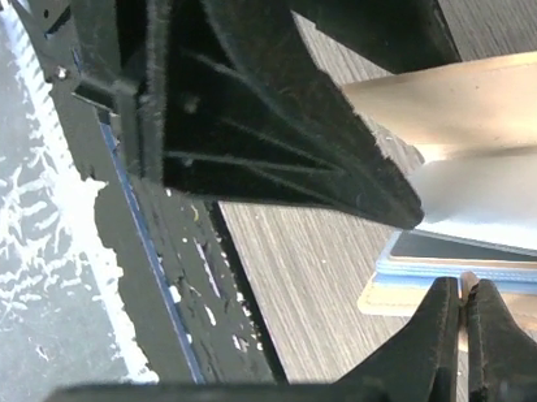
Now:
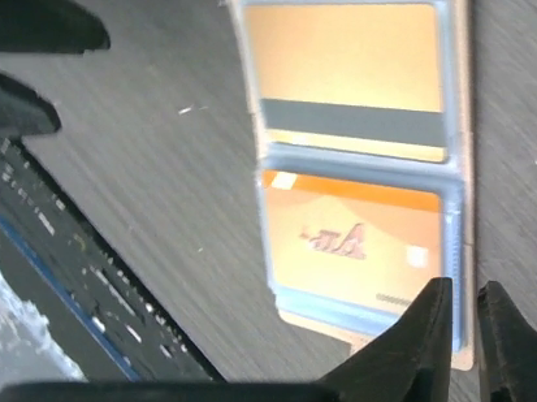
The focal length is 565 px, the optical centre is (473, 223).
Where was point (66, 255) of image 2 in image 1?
[173, 219]
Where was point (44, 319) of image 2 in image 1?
[119, 271]
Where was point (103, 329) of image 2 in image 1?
[177, 300]
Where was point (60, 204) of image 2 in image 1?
hidden
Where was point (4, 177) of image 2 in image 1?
hidden
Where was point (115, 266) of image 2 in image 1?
[221, 246]
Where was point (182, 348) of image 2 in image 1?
[258, 345]
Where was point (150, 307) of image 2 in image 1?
[241, 296]
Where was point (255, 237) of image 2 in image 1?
hidden
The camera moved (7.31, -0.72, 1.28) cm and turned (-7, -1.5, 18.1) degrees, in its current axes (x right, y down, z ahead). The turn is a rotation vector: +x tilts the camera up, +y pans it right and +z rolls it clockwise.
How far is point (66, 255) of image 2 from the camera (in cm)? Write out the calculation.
In image 1: (173, 219)
Lens distortion: small
Corrected for the turn = (173, 219) rotated by (7, 1.5, -18.1) degrees = (195, 241)
Parallax in x = 195 − 66 = 129 px
Pixels from centre = 195 − 473 = -278 px
Depth = (focal length × move right − pixels from centre × move ahead) / parallax = (565 × 7.31 − (-278) × 1.28) / 129 = (4130.15 − (-355.84)) / 129 = 4485.99 / 129 = 34.8 cm
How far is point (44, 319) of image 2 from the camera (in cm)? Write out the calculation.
In image 1: (119, 271)
Lens distortion: too large to triangulate
Estimated depth ≈ 37.1 cm
